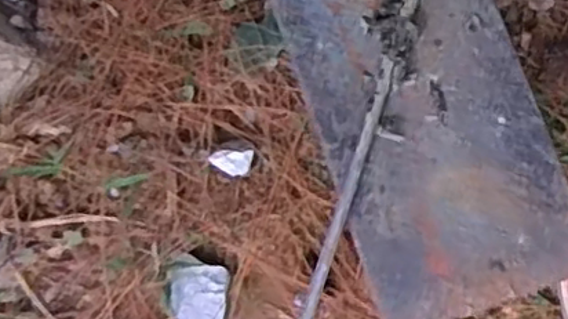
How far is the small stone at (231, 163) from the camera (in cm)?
54.0
